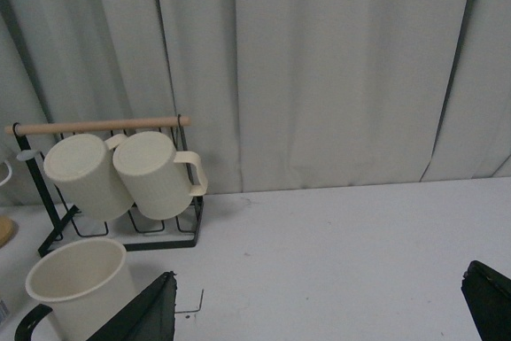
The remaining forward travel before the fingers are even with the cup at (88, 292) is 16 centimeters.
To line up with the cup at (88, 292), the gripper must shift left.
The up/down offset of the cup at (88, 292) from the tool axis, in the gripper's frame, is 18 centimeters down.
